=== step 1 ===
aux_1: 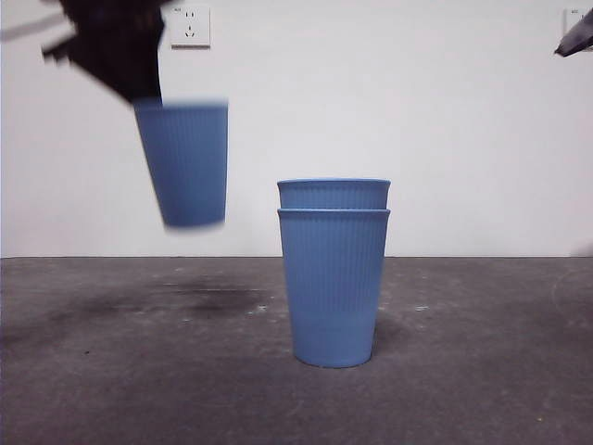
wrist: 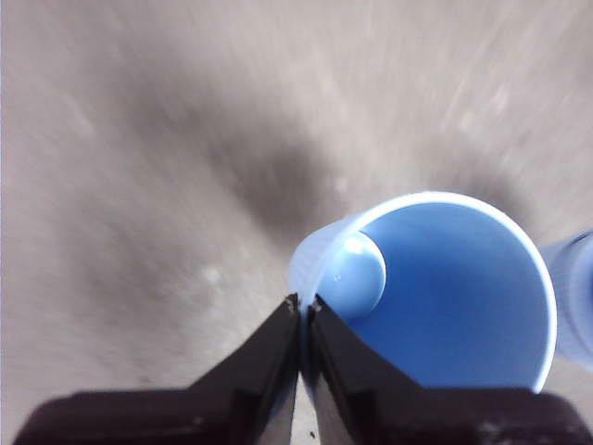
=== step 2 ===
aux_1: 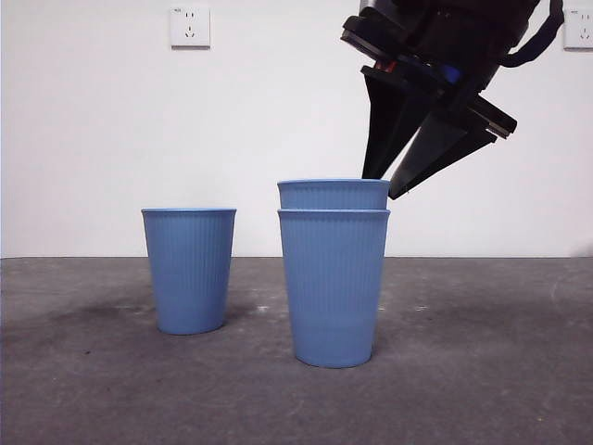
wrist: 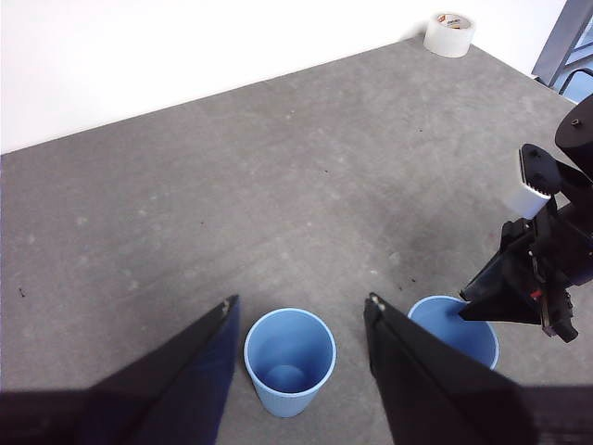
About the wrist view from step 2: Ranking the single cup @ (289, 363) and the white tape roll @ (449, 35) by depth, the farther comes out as the white tape roll.
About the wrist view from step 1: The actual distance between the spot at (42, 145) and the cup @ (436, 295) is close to 307 mm.
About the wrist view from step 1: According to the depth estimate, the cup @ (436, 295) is 181 mm from the camera.
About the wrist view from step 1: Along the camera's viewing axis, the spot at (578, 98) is 389 mm out.
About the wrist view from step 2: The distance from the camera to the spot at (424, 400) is 87 mm.
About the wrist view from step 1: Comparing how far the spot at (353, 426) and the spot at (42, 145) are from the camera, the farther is the spot at (42, 145).
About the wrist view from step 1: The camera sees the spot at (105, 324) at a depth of 303 mm.
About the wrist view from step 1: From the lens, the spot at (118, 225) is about 317 mm away.
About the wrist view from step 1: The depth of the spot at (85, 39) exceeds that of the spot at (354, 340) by 246 mm.
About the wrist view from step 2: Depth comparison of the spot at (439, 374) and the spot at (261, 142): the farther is the spot at (261, 142).
